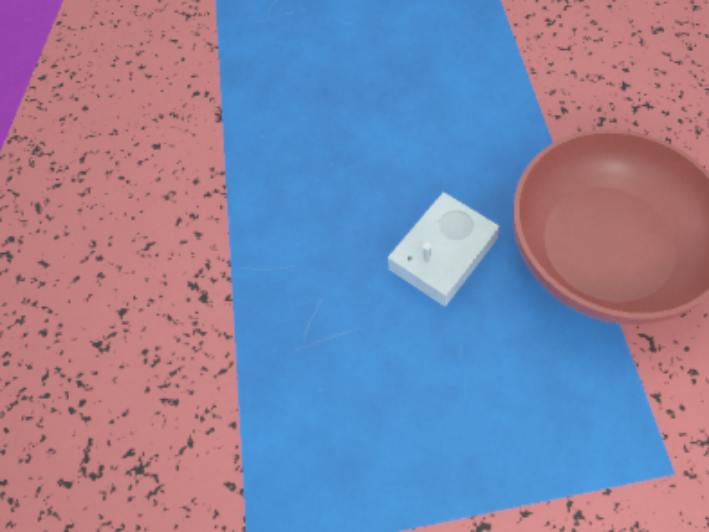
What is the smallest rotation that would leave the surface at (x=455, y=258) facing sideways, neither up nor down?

90°

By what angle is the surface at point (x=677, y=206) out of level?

40°

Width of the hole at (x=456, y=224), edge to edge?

3.0 cm

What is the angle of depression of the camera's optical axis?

63°

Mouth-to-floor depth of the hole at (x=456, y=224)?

0.3 cm

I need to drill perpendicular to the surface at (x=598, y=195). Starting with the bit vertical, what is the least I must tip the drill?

2°

